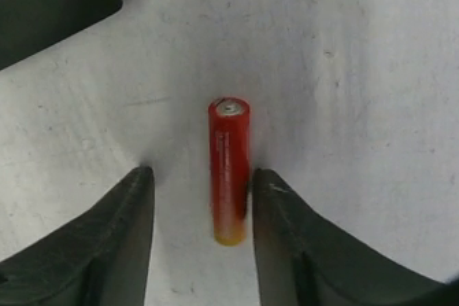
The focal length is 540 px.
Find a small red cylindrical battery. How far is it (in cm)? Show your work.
Pixel: (228, 114)
Endpoints: (211, 171), (250, 171)
Size in the image = 250 - 211 = 39 px
Real size ≈ 1.0 cm
Distance from the camera = focal length × real size / size in the image = 540 × 1.0 / 39 = 13.8 cm
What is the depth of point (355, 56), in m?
0.128
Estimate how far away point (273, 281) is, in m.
0.106
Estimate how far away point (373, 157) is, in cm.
14.3
